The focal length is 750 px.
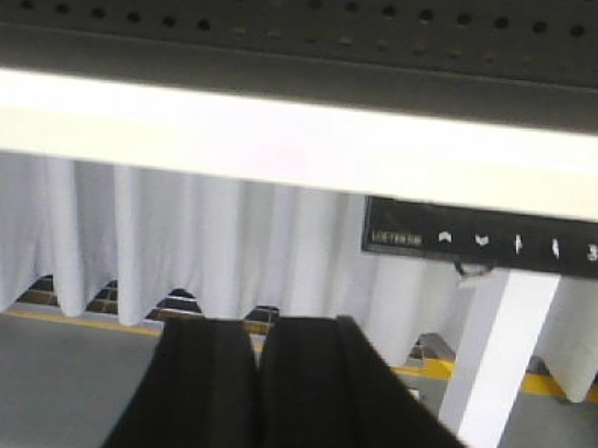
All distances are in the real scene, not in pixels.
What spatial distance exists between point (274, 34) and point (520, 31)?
0.108 meters

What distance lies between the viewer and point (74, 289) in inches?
52.71

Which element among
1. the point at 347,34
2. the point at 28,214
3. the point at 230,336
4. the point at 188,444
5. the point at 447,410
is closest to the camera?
the point at 188,444

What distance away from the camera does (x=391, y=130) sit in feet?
1.146

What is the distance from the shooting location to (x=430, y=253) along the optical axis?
356mm

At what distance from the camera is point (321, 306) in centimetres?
134.0

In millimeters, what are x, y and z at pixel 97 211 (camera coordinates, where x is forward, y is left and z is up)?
(1273, 346, 22)

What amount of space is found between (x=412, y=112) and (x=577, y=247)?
0.320ft

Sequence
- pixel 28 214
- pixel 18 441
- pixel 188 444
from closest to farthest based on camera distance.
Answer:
pixel 188 444 → pixel 18 441 → pixel 28 214

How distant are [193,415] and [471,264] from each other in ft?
0.949

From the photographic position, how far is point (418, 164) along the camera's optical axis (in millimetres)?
340

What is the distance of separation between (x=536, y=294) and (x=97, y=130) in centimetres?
48.6

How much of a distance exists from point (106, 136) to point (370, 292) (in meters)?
1.036

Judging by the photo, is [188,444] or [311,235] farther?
[311,235]

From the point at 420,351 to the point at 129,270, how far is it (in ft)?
1.814

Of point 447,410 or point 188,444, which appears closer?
point 188,444

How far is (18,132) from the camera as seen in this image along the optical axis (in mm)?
342

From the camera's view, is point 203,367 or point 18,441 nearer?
point 203,367

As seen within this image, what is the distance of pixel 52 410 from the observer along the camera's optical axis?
123.3 centimetres

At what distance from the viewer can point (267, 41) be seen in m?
0.339

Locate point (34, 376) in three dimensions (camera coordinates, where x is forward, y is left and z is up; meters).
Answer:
(1.283, 0.452, -0.260)

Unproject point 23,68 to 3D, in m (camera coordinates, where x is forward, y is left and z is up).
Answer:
(0.354, 0.133, 0.075)

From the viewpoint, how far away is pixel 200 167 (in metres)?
0.347
